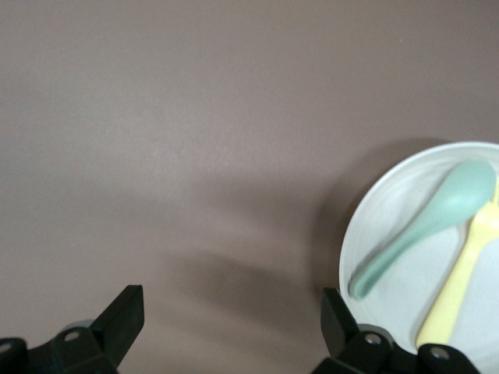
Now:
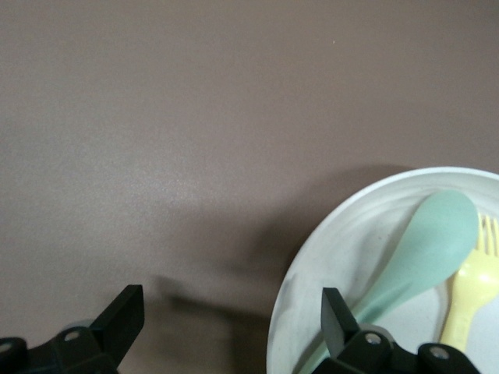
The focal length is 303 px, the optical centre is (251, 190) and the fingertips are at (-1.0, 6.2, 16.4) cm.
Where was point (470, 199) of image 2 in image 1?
[492, 166]
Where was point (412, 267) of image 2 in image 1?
[443, 211]
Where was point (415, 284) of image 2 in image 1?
[443, 222]
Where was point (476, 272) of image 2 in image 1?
[489, 218]
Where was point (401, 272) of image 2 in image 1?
[434, 213]
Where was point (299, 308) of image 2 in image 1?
[359, 235]
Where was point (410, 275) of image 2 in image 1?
[440, 216]
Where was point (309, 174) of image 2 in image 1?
[361, 144]
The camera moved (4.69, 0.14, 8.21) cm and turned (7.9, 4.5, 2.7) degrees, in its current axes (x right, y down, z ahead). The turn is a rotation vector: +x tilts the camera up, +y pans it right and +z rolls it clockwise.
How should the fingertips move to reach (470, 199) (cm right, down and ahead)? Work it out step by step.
Match in image 1: (492, 166)
Lens distortion: small, but the parallax is too slight for a reliable depth
Depth by eye ≈ 17.8 cm
Right of the camera ≈ 13.0 cm
Down from the camera ≈ 0.6 cm
From the fingertips = (right, down, depth) − fingertips = (13.0, 0.6, 17.8) − (-1.0, 6.2, 16.4) = (14.0, -5.6, 1.4) cm
Would the fingertips close on that exact spot? no
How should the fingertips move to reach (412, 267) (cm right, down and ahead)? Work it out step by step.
Match in image 1: (443, 211)
Lens distortion: small
With the camera's turn undone = (443, 211) rotated by (-7.9, -4.5, -2.7) degrees = (416, 243)
Shift in y = 243 − 267 = -24 px
Pixels from centre = 243 − 190 = 53 px
Depth = (focal length × move down − pixels from centre × move ahead) ÷ shift = (303 × 0.14 − 53 × 8.21) ÷ (-24) = (42.42 − 435.13) ÷ (-24) = -392.71 ÷ (-24) = 16.4 cm
Right of the camera = (x − centre x) × depth ÷ focal length = (412 − 251) × 16.4 ÷ 303 = 8.7 cm
Down from the camera = (y − centre y) × depth ÷ focal length = (267 − 190) × 16.4 ÷ 303 = 4.2 cm
From the fingertips = (right, down, depth) − fingertips = (8.7, 4.2, 16.4) − (-1.0, 6.2, 16.4) = (9.7, -2.0, 0.0) cm
Would the fingertips close on that exact spot? no
